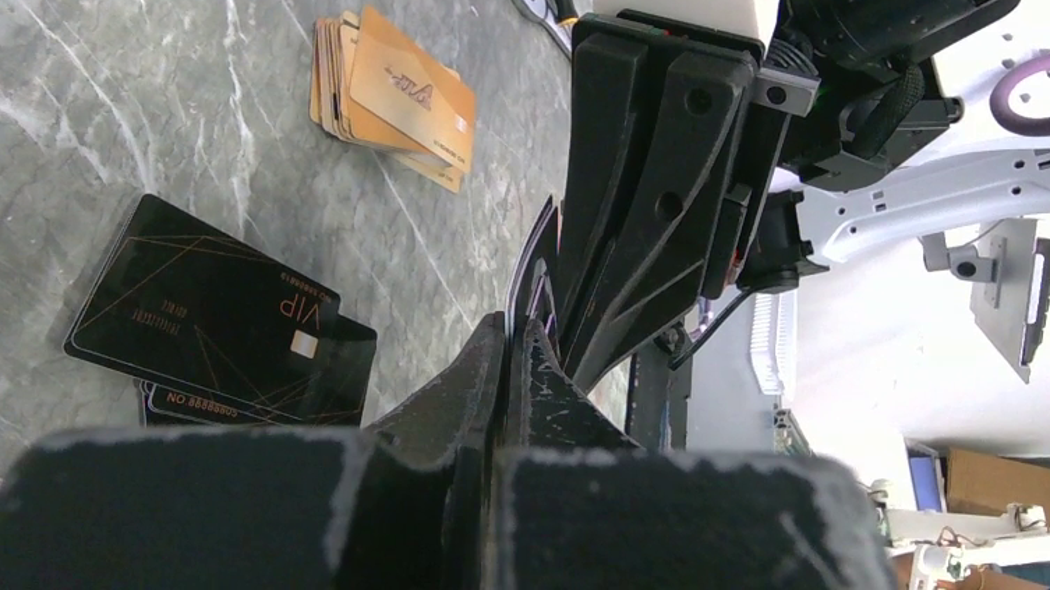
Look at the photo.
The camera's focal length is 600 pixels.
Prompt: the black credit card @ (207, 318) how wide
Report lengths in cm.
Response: 5.6

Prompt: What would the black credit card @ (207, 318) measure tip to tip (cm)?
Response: 10.8

